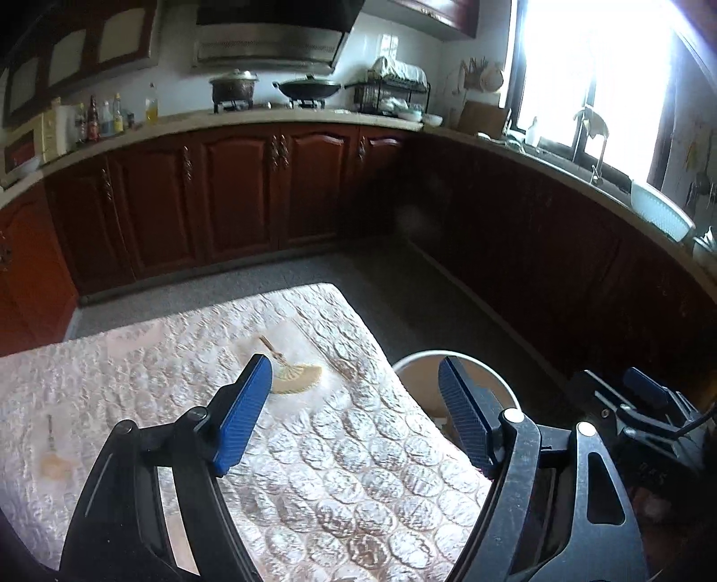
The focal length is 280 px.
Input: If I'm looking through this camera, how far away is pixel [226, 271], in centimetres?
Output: Approximately 134.7 cm.
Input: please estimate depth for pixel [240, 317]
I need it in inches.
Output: Approximately 15.2 in.
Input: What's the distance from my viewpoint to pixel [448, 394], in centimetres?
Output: Approximately 10.2 cm.
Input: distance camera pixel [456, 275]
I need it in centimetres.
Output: Approximately 147.6 cm.
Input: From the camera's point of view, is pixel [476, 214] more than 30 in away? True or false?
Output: True.
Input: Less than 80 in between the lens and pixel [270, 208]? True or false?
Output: True.
